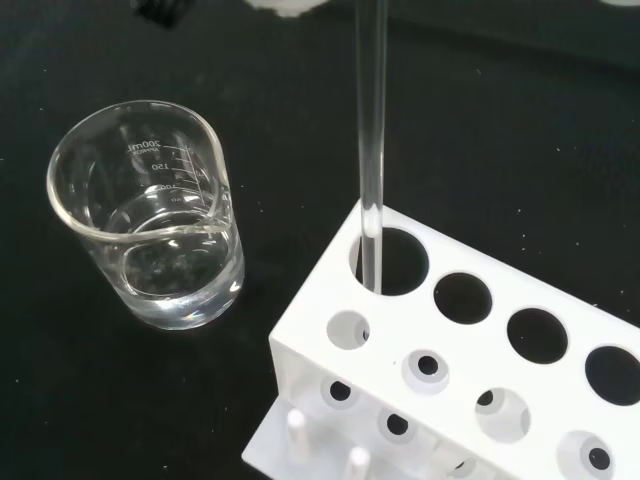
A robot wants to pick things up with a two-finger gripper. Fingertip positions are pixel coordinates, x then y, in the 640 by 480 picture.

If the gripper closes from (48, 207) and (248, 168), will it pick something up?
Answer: Yes

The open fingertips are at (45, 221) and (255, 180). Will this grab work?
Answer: Yes

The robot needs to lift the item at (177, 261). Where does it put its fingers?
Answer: [[48, 248], [249, 169]]

